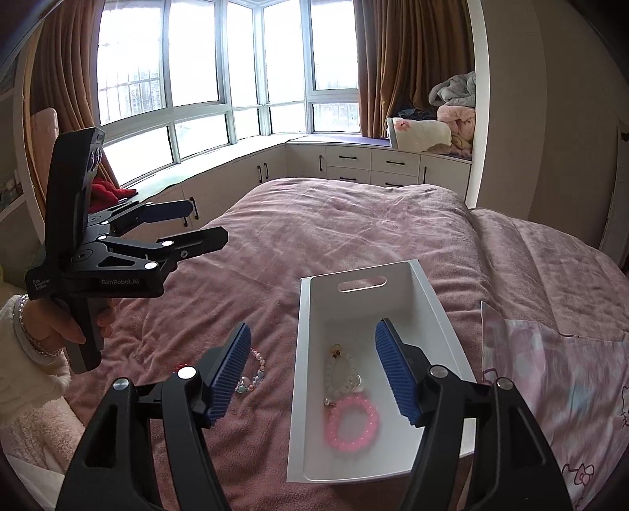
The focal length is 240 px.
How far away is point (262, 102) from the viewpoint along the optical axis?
2.231 meters

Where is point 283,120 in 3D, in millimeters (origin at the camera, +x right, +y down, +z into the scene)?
(-339, -1567, 2345)

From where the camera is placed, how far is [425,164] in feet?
4.811

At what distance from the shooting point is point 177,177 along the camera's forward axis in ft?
3.736

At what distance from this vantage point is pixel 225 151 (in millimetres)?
1698

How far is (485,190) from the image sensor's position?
3.613ft

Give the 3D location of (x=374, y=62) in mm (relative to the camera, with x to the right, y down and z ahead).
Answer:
(514, -1711, 1501)

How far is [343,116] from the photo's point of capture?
6.843 ft

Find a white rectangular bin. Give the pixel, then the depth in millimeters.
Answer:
(425, 299), 297 millimeters

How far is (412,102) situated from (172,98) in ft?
6.265

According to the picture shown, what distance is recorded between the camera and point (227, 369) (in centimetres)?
8.7

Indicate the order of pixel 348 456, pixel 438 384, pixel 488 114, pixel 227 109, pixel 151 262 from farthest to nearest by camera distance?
pixel 227 109
pixel 488 114
pixel 348 456
pixel 151 262
pixel 438 384

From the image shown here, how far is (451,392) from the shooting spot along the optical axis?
2.50 inches

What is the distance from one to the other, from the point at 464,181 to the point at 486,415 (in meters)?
1.785

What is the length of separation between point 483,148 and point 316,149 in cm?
122.2

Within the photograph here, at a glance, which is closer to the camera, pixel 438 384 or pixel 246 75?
pixel 438 384

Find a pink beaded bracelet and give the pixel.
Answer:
[352, 425]

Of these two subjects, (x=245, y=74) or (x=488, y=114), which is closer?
(x=488, y=114)

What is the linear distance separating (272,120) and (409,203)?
2355mm
